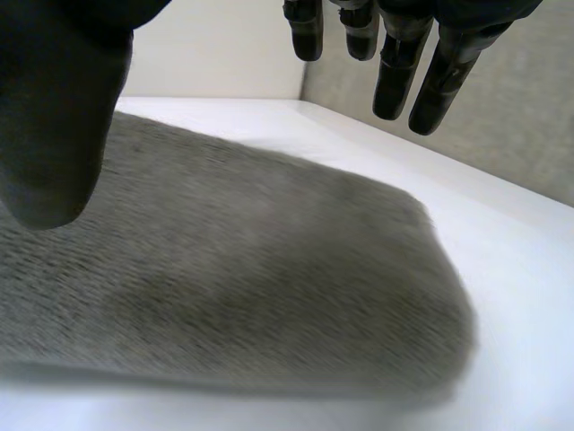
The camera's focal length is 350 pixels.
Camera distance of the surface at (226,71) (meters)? The surface at (226,71) sits about 0.754 meters away.
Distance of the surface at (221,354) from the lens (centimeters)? Maybe 15.5 centimeters.
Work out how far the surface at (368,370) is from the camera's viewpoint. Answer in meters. Somewhere near 0.163 meters.
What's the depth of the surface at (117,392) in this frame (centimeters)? Depth: 15.9 centimeters.
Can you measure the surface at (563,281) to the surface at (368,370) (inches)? It's about 10.2 inches.
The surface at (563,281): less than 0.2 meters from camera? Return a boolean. false
